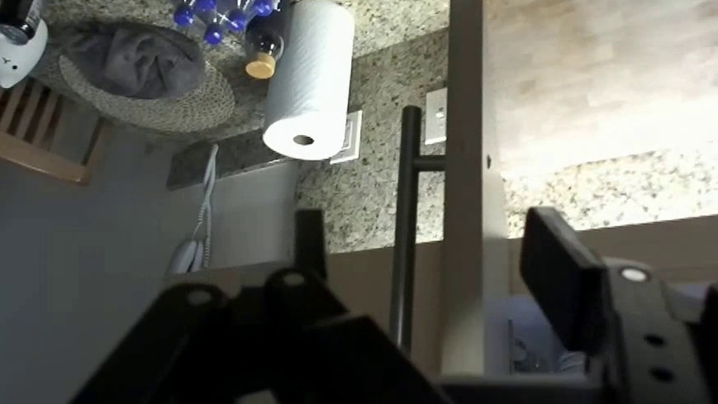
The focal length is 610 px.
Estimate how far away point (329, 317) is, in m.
0.105
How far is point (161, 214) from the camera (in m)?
1.670
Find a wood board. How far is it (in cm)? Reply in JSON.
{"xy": [619, 67], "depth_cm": 88.3}
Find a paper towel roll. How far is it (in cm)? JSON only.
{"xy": [306, 102], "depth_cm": 105.4}
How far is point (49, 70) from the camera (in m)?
1.317
